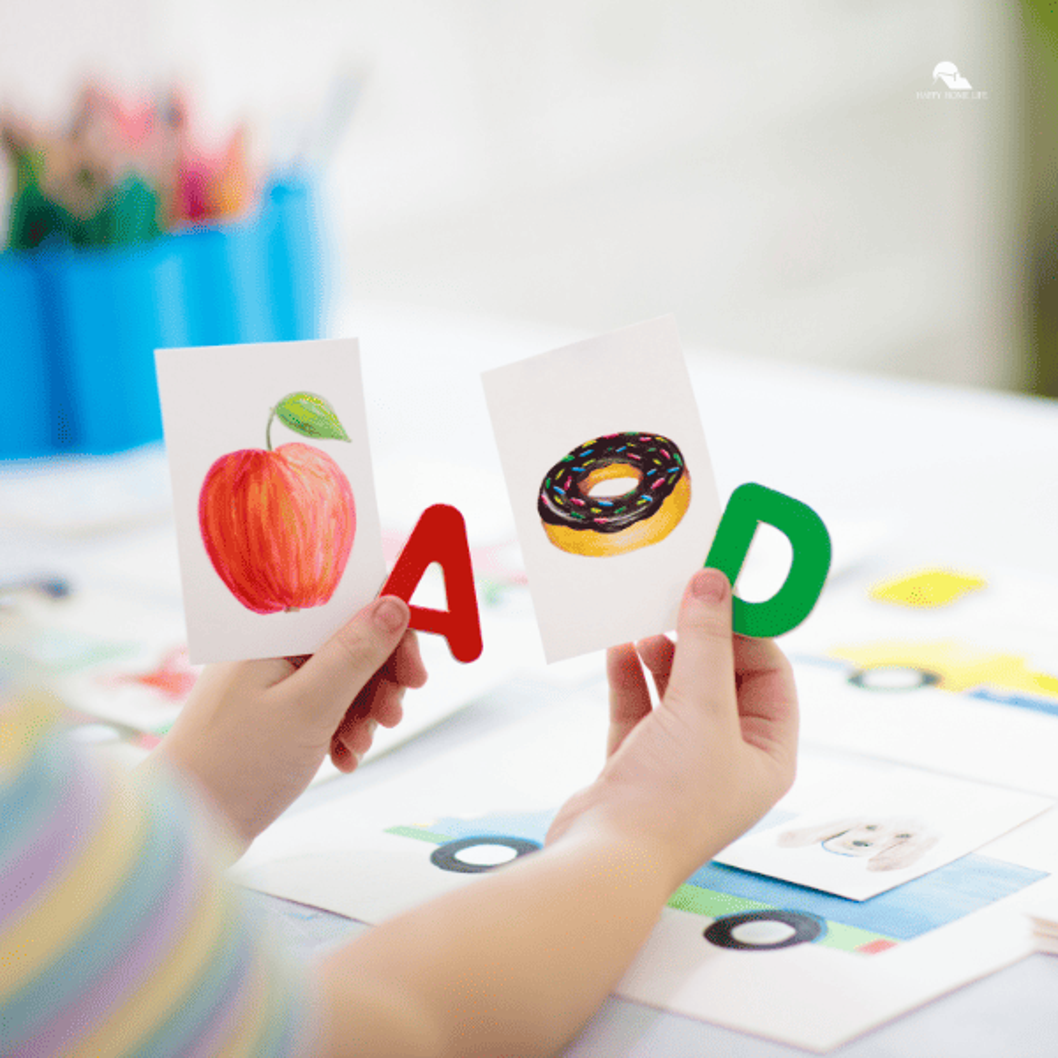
the foam letter at 457,581 z distance from camera	69.4 cm.
pixel 667,796 camera distance	63.0 cm.
the flashcard with apple at 268,494 depth	71.0 cm.
the flashcard with donut at 603,482 z distance from camera	68.8 cm.
depth of the green letter d at 801,565	66.5 cm.
measured distance the flashcard with donut at 603,482 to the foam letter at 457,581	5.9 cm.
